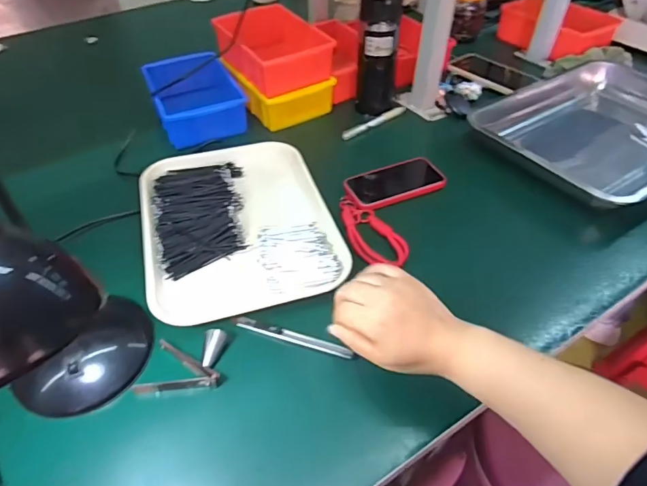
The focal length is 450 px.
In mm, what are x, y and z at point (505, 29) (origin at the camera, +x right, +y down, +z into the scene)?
(375, -441, 953)

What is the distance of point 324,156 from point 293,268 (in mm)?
396

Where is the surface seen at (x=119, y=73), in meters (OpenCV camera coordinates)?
(-0.526, -0.435, 1.142)

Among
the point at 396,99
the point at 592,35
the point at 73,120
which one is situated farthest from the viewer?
the point at 73,120

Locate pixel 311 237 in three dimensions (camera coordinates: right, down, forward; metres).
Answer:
(-0.016, -0.006, 0.555)

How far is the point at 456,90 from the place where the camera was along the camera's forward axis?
2.544 ft

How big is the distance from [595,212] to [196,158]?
0.55 meters

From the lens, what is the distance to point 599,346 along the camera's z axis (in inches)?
52.84

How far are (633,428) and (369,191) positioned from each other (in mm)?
646

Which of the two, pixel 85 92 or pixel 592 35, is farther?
pixel 85 92

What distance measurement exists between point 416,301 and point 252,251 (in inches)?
9.03

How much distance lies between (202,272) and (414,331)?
0.27 metres

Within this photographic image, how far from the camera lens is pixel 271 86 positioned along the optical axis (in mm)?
685

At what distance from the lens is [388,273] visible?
0.41 meters

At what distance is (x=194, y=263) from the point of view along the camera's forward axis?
1.722ft

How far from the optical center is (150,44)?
1157mm

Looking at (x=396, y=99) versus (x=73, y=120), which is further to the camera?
(x=73, y=120)

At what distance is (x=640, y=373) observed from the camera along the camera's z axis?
1153 mm

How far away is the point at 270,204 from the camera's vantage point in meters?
0.60

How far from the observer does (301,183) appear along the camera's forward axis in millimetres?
624

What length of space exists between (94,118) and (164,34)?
0.934ft

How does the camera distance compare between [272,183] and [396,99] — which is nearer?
[272,183]

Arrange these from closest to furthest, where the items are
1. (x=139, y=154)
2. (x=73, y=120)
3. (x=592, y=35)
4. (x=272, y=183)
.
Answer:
(x=272, y=183), (x=139, y=154), (x=592, y=35), (x=73, y=120)
